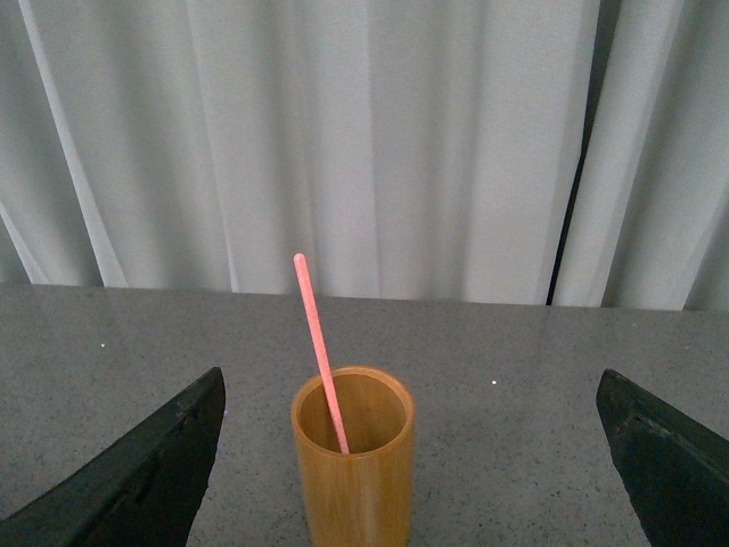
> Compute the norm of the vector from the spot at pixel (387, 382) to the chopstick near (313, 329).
6.1 cm
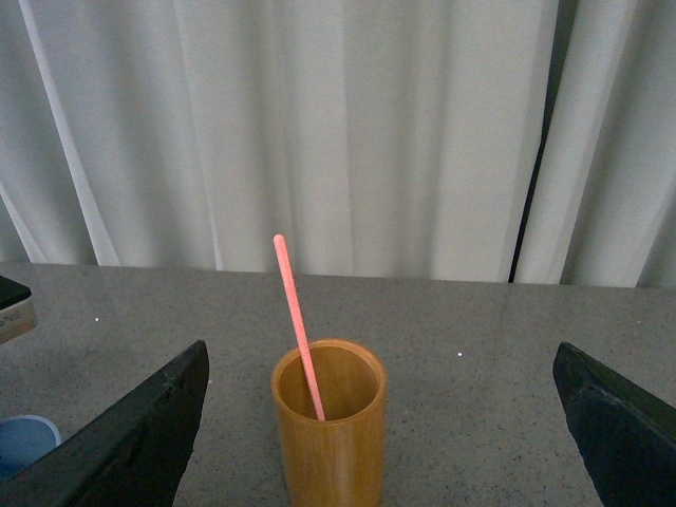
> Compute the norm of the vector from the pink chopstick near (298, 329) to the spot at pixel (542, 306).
40.3 cm
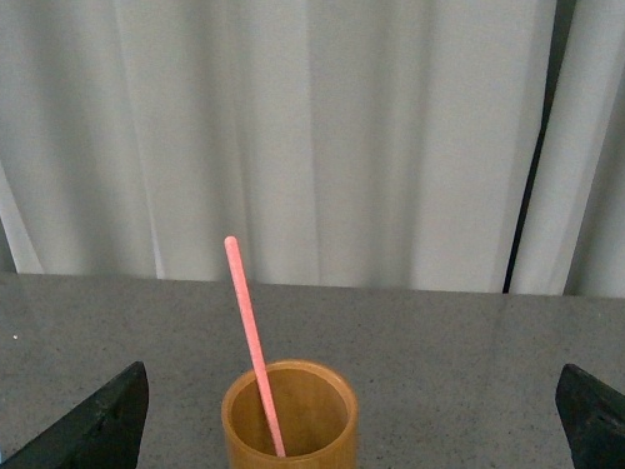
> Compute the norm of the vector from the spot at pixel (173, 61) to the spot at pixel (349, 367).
36.4 cm
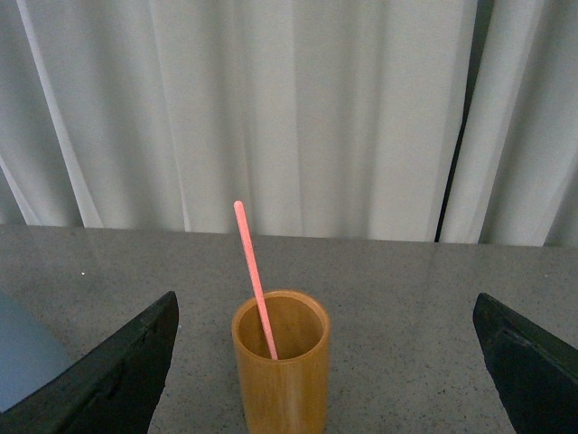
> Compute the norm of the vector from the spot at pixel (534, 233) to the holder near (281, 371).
55.0 cm
